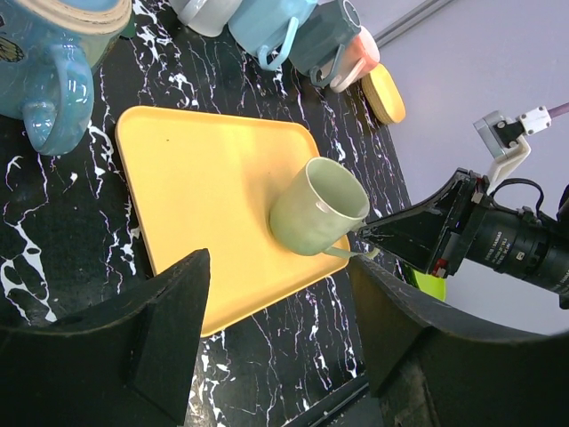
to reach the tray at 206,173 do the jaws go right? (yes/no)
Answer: No
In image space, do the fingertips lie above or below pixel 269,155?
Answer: Below
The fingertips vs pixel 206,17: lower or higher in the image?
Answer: Lower
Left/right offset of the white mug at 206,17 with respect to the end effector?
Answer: Left: 96 mm
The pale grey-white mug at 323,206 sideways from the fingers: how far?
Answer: Right: 39 mm
